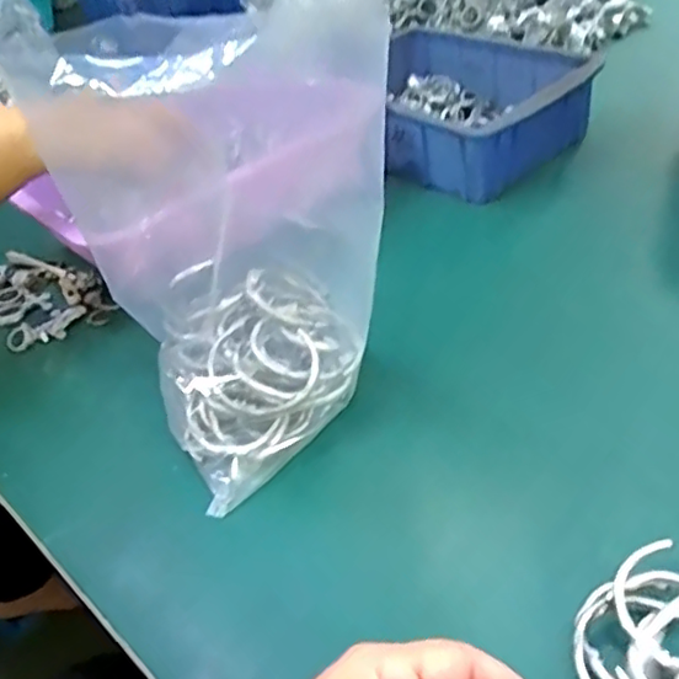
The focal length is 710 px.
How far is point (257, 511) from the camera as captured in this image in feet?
1.322

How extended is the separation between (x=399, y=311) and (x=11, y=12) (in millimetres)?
968

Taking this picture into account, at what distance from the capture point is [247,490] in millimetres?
408

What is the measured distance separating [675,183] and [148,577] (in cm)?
50.5

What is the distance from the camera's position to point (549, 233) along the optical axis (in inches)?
22.13

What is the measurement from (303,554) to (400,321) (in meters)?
0.169

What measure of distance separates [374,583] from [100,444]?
20.4 centimetres

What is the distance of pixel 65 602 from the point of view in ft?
3.778

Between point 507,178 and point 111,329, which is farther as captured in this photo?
point 507,178

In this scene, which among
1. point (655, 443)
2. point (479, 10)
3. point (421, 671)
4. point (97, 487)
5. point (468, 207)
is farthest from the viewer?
point (479, 10)

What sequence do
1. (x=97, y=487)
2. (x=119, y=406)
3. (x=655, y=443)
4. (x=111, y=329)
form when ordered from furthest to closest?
1. (x=111, y=329)
2. (x=119, y=406)
3. (x=97, y=487)
4. (x=655, y=443)

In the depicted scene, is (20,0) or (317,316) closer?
(317,316)

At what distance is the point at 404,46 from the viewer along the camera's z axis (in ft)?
2.515

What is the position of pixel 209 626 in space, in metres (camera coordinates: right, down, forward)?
(-0.064, 0.142, 0.353)

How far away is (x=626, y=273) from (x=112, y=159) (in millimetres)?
374

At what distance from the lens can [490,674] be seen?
25.7 centimetres

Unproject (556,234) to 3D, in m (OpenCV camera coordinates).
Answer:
(0.171, -0.083, 0.560)

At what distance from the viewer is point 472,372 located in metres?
0.442

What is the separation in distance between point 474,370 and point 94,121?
290 mm

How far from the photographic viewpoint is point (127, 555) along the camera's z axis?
382 millimetres

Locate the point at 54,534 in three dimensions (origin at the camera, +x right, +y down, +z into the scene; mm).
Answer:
(-162, 111, 404)

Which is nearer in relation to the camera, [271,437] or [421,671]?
[421,671]

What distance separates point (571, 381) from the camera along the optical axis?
42.9 cm
